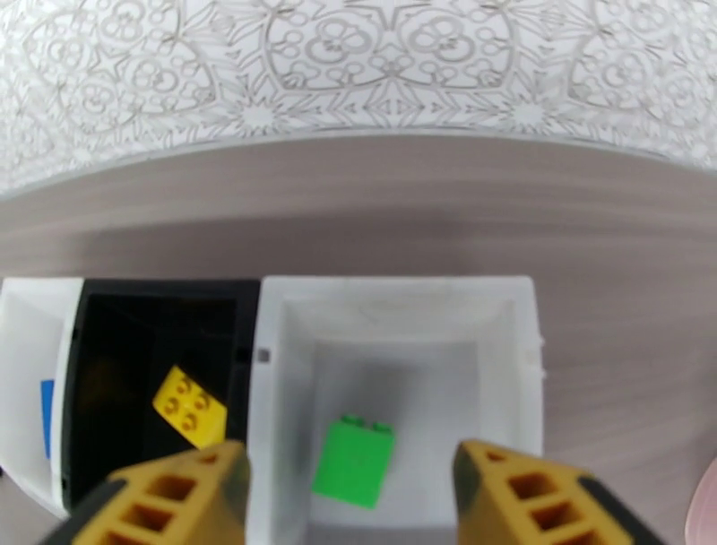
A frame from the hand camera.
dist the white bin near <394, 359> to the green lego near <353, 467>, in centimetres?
Best guess: 7.4 cm.
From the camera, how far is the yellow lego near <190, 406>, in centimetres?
About 20.0 cm from the camera.
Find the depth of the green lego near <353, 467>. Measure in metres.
0.160 m, roughly.
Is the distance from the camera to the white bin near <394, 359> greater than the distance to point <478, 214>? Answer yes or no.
No
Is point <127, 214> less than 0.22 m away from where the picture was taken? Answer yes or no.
No
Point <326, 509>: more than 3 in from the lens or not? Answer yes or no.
Yes
